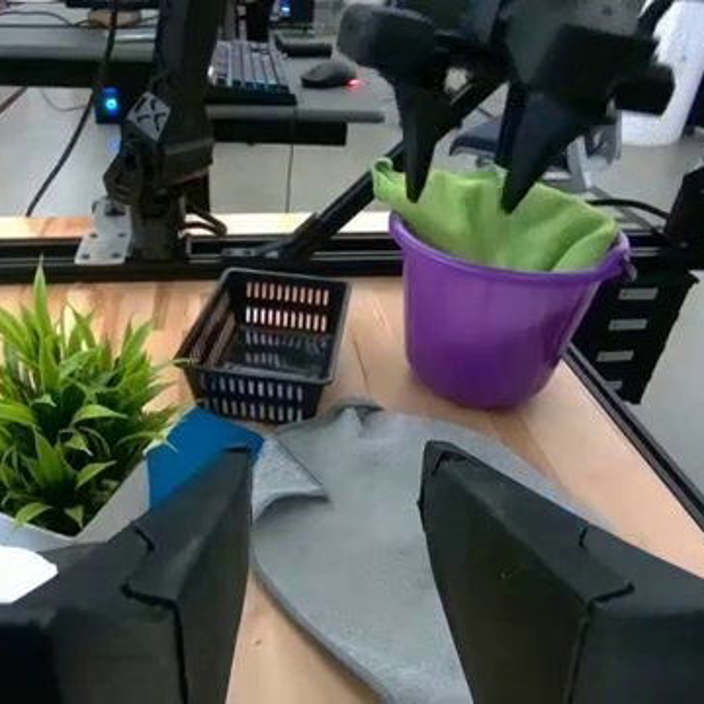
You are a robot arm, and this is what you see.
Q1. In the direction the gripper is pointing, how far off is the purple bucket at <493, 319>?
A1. 0.322 metres

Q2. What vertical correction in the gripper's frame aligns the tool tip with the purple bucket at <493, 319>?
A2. Down 0.067 metres

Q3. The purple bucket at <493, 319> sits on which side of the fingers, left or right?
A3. Right

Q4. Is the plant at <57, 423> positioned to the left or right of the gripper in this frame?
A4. Left

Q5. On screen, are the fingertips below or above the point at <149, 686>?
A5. Above

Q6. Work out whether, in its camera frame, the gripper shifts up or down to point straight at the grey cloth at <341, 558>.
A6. Down

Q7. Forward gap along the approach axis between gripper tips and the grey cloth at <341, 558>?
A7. 0.207 metres

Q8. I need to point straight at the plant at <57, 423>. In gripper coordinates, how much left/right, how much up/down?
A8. Left 0.108 metres, down 0.064 metres

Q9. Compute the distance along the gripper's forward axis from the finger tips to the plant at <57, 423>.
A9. 0.152 metres

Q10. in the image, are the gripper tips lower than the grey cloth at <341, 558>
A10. No

